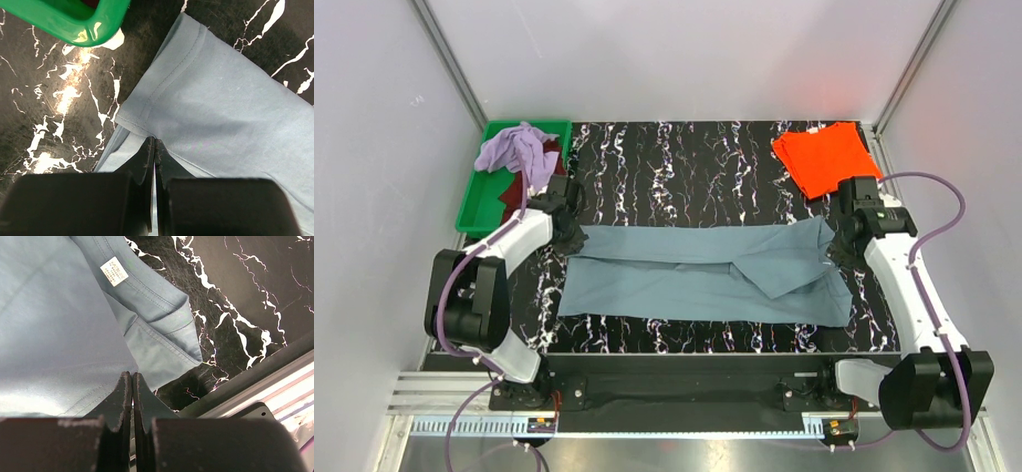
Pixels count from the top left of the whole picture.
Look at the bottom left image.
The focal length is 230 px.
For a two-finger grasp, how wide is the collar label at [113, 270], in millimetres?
Somewhere near 20 millimetres.

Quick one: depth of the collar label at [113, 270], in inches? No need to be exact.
Its depth is about 10 inches.

